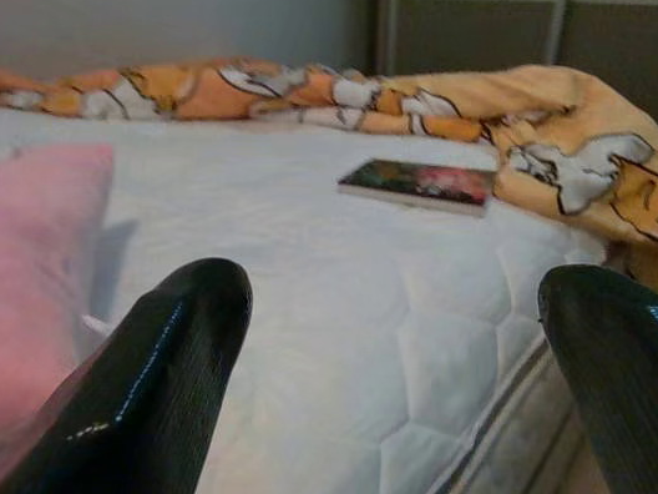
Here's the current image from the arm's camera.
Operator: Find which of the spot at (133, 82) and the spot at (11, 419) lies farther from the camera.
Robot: spot at (133, 82)
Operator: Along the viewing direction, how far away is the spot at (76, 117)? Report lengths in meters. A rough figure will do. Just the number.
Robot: 1.09
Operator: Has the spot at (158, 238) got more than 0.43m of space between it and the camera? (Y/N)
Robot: Y
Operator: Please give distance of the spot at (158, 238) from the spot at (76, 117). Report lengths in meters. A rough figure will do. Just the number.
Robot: 0.64
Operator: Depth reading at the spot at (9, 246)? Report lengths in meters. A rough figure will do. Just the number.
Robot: 0.34
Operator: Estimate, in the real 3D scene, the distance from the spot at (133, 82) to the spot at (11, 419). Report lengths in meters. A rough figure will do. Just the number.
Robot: 0.95
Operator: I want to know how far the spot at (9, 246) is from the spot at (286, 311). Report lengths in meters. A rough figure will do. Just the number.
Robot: 0.23
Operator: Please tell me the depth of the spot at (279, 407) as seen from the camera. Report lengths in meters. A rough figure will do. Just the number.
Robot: 0.38
